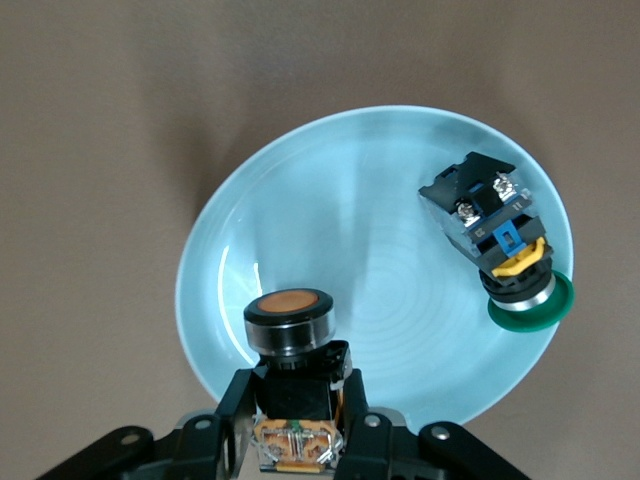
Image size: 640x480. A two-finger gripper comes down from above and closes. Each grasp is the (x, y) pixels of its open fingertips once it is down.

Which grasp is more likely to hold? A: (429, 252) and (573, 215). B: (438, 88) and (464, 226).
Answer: A

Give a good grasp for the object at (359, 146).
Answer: [[401, 216], [508, 104]]

